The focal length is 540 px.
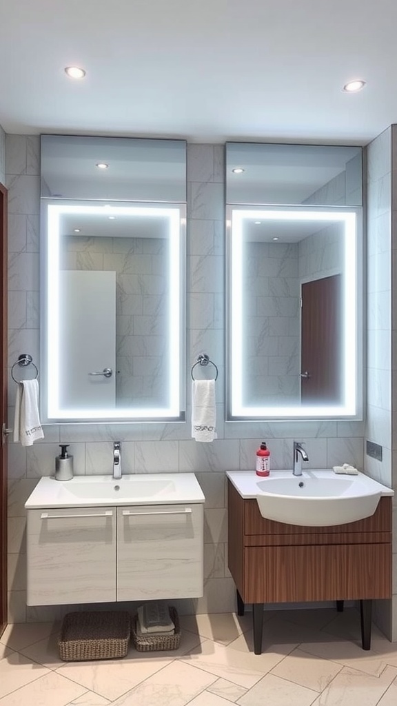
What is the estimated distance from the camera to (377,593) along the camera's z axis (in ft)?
8.31

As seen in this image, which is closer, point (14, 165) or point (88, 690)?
point (88, 690)

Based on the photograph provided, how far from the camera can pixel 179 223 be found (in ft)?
9.55

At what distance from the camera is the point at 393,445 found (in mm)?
2699

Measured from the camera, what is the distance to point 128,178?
287cm

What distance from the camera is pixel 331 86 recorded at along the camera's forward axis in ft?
7.48

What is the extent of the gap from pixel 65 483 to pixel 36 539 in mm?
372

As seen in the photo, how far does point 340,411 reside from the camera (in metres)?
3.03

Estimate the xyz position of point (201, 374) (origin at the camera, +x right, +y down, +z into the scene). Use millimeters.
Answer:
(17, 118, 2953)

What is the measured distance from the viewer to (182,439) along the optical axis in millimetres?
2938

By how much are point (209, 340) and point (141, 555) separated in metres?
1.15

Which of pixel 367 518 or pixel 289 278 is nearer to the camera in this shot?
pixel 367 518

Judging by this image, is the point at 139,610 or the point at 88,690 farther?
the point at 139,610

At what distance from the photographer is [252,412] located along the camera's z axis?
9.75ft

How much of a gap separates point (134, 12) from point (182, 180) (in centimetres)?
116

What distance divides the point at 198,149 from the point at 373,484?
198cm

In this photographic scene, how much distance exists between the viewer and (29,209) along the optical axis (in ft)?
9.30

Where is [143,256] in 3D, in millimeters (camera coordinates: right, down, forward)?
(-296, -519, 2926)

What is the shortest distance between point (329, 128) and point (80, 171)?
51.2 inches

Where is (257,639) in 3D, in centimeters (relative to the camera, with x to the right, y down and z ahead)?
(28, 134, 253)

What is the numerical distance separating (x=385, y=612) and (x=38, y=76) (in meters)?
2.95
